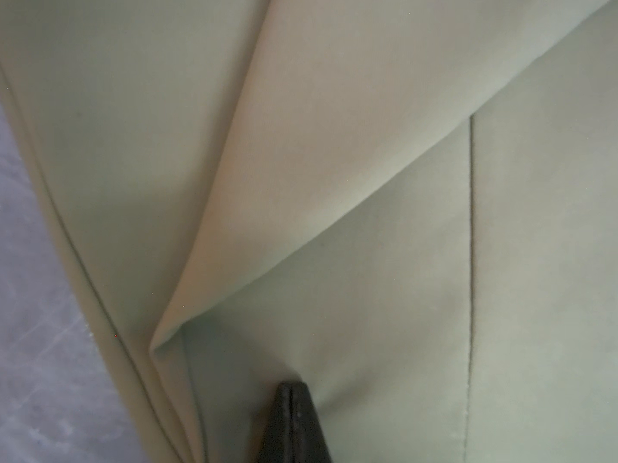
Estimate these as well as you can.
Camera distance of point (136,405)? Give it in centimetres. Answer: 8.8 cm.
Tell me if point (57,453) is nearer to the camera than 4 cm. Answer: No.
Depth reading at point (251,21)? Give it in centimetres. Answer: 8.4 cm.
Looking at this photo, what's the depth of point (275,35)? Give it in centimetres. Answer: 8.3 cm.
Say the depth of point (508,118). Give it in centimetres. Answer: 8.9 cm.
